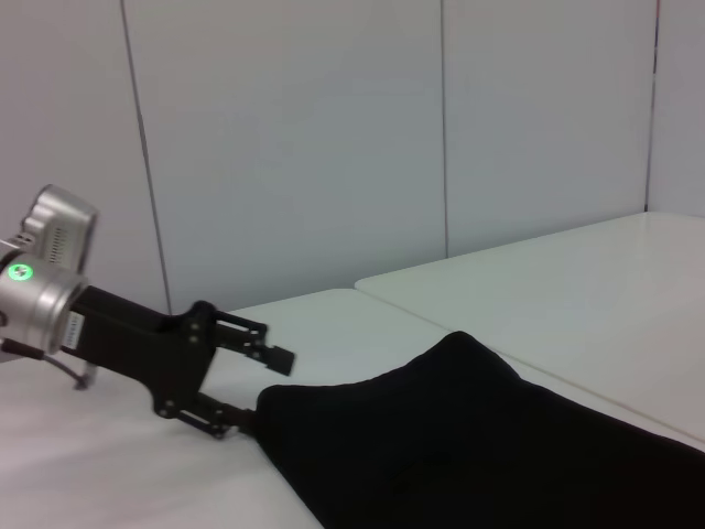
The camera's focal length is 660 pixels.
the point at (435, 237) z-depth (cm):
95
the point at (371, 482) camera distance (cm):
42
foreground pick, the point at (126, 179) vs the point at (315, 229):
point at (126, 179)
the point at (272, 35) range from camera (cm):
78
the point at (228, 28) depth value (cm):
76
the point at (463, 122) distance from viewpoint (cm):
92
